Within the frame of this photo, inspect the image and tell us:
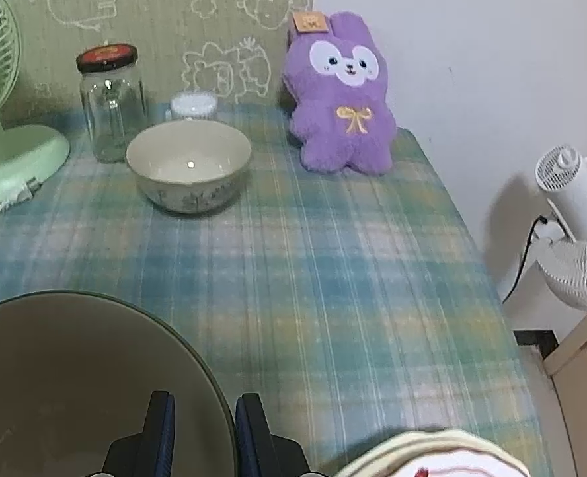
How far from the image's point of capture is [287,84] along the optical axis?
50.8 centimetres

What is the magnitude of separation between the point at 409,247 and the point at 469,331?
0.114 meters

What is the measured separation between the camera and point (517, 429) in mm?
297

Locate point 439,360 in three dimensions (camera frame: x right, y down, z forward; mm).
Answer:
(134, 102, 338)

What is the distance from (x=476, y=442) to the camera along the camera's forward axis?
9.54 inches

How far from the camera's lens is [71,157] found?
482 mm

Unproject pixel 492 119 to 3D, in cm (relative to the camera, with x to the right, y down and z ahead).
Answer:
(36.4, -22.0, 65.1)

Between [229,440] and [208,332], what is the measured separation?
229mm

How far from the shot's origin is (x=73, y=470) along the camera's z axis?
0.430 feet

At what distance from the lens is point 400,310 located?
37.1 cm

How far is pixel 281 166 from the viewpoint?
50.5 centimetres

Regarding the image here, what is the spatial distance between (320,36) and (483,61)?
0.971 ft

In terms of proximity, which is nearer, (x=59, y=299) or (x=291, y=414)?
(x=59, y=299)

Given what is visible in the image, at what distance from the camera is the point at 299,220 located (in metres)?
0.436

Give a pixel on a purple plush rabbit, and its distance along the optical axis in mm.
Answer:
[342,101], 472 mm

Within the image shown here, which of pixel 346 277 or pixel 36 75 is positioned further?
pixel 36 75

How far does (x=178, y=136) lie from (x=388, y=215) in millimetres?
251

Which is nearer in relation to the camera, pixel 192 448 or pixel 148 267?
pixel 192 448
